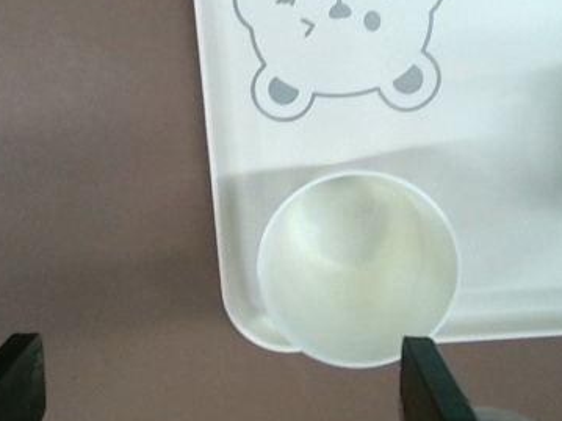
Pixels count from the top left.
Would you say the cup sits to the right of the claw? Answer yes or no.
yes
camera frame: the location of the cup near column 357, row 269 relative to the tray near column 459, row 39, as left/right, up/down, forward/back distances? No need to be exact.
5 centimetres to the left, 12 centimetres down and 1 centimetre forward
